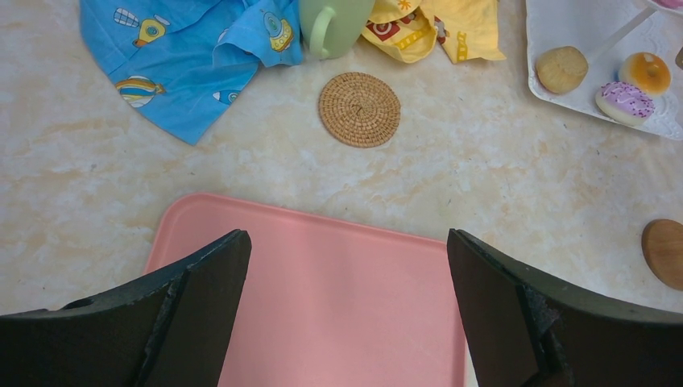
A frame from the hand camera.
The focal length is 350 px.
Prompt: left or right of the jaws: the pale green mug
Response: left

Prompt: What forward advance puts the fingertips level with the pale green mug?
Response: approx. 10.9 inches

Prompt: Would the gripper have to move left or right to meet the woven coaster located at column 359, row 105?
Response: right

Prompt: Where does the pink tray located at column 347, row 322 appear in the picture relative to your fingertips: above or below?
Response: below

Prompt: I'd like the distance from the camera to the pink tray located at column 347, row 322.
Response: approx. 13.0 inches

